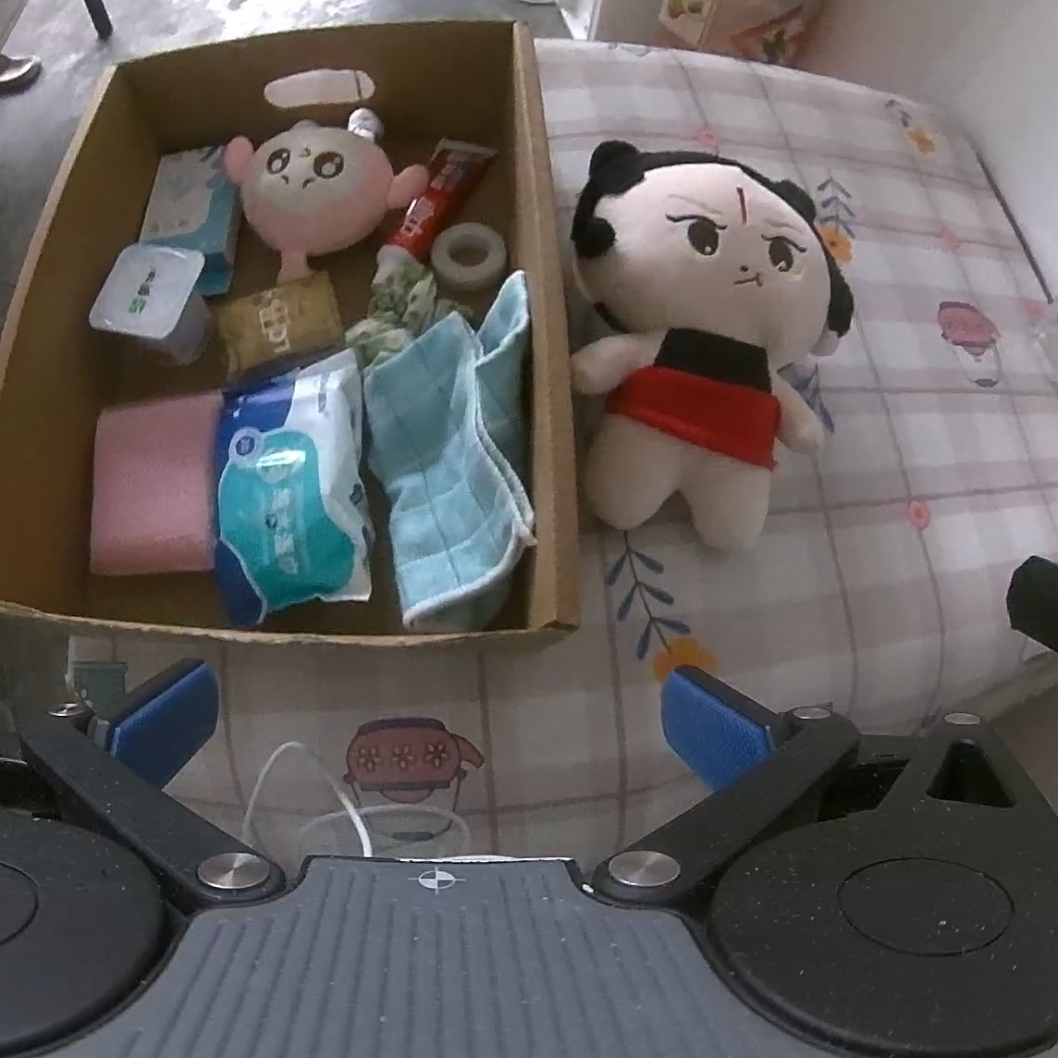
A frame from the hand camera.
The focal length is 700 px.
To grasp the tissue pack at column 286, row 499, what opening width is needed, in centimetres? About 7.4 centimetres.
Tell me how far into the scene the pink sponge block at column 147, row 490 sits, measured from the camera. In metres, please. About 0.355 metres.
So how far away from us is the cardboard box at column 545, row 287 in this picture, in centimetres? About 29.0 centimetres.
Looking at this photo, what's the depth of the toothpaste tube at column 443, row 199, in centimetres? About 41.5 centimetres.
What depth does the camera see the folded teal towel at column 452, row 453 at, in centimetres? About 35.1 centimetres.
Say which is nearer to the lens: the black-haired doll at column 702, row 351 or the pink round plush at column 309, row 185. The black-haired doll.
